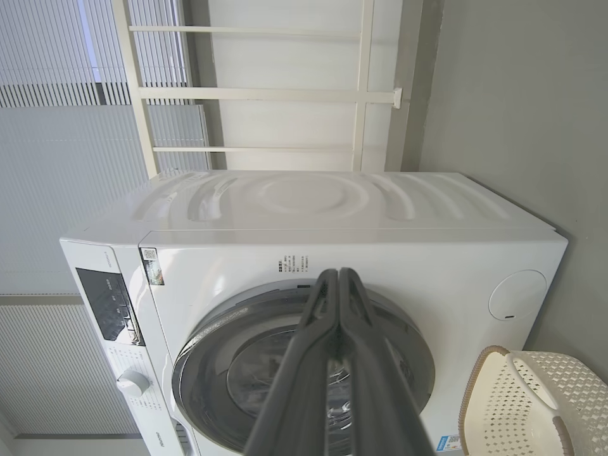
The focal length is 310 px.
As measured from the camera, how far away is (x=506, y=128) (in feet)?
2.12

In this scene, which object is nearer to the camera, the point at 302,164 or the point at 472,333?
the point at 472,333

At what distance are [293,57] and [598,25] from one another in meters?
0.89

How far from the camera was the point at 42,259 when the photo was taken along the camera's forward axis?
137.2 cm

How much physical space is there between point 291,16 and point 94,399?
6.854ft

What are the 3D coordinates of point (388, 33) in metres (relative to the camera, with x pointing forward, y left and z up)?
(1.122, -0.315, 0.727)

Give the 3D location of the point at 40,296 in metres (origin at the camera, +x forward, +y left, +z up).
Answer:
(1.442, 1.181, -0.306)

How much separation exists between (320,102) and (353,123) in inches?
5.80

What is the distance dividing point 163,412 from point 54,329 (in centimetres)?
131.6

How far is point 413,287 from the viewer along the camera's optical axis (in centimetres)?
45.6

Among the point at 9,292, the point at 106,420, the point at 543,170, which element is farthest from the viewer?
the point at 106,420

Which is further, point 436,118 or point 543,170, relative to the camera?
point 436,118

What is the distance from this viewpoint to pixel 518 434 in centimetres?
51.9

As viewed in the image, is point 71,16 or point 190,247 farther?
point 71,16

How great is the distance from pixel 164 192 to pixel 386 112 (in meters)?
0.93

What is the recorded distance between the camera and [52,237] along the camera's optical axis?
133.4cm

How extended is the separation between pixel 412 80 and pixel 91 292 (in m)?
1.07

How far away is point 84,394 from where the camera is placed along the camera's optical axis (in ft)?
5.58

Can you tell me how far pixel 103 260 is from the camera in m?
0.47

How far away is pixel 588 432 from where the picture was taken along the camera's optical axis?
31.8 cm

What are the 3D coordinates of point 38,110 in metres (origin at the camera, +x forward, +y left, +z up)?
(1.148, 0.951, 0.423)

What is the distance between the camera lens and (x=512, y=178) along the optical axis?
2.062 feet

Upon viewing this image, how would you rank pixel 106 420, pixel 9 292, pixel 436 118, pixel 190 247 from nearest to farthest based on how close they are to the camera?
pixel 190 247
pixel 436 118
pixel 9 292
pixel 106 420
